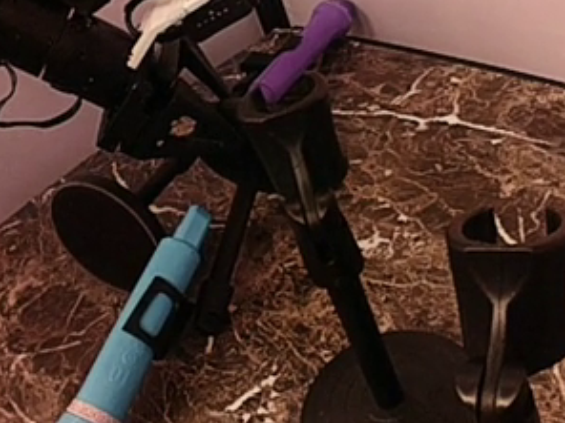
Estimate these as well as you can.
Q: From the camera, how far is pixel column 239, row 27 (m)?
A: About 0.865 metres.
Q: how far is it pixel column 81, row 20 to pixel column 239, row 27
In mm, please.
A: Somewhere around 472 millimetres.
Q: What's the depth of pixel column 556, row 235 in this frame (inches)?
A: Pixel column 556, row 235 sits about 7.1 inches away.
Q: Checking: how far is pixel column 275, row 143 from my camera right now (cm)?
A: That's 26.9 centimetres.
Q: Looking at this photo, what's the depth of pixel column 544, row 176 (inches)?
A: Around 18.6 inches.
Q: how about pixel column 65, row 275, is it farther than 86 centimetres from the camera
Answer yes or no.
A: no
